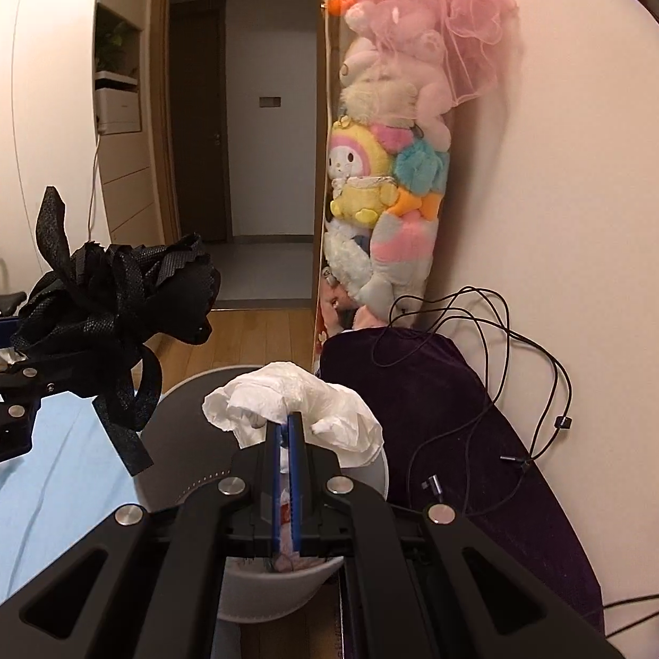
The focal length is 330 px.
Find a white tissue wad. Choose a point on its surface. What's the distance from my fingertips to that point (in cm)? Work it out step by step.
Where the fingertips would meet: pixel (284, 428), depth ≈ 12.9 cm
White tissue wad: pixel (339, 421), depth ≈ 13.2 cm
Forward = object depth - fingertip depth = 13.2 - 12.9 = 0.3 cm
Right of the fingertips ≈ 2.3 cm
Down from the fingertips ≈ -0.2 cm
Distance = √(forward² + right² + down²) = √(0.3² + 2.3² + (-0.2)²) = 2.3 cm
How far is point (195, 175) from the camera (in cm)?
249.4
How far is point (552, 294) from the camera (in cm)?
33.4
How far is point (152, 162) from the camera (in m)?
1.371
